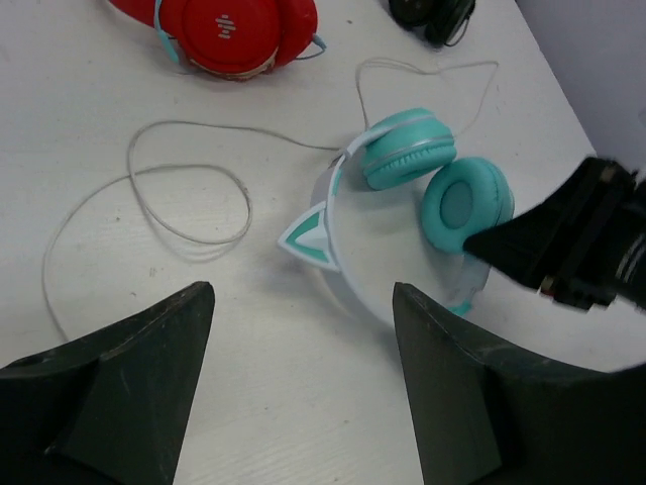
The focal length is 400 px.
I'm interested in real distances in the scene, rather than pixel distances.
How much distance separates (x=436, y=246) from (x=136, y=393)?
0.33 metres

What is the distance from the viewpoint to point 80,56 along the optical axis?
1.017 ft

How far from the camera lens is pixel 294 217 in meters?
0.34

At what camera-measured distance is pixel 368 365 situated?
1.032ft

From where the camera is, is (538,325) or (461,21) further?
(461,21)

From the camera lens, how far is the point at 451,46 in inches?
21.26

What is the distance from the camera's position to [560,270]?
265 millimetres

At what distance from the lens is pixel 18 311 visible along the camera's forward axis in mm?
234

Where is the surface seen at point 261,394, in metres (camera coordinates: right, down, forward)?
(-0.037, 0.102, 0.274)

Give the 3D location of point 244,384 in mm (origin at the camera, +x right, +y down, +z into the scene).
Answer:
(-49, 95, 272)

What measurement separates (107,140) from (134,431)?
0.866 feet

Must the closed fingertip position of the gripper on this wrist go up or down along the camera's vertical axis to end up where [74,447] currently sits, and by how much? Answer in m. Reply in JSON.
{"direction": "down", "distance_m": 0.018}

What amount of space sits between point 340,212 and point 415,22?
30.0 centimetres

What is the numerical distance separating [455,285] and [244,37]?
0.945 ft

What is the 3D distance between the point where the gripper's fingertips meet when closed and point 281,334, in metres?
0.15

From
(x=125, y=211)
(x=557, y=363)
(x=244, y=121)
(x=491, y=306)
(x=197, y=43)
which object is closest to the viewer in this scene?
(x=557, y=363)

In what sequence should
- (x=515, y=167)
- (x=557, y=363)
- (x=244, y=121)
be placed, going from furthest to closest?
(x=515, y=167)
(x=244, y=121)
(x=557, y=363)

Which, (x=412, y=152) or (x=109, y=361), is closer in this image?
(x=109, y=361)

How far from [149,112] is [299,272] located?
176 millimetres

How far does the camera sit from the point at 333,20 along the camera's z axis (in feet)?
1.49

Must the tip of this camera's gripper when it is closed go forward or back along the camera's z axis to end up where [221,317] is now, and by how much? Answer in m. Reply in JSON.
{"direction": "forward", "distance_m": 0.132}

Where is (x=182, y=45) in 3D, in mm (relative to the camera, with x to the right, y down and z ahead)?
(-109, -164, 321)

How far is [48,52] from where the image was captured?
301mm

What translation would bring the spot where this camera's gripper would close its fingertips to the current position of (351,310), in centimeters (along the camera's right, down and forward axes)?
(3.5, 3.6, 17.5)

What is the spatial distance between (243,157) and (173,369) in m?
0.25

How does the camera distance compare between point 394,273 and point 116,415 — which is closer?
point 116,415

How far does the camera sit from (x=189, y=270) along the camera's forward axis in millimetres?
285
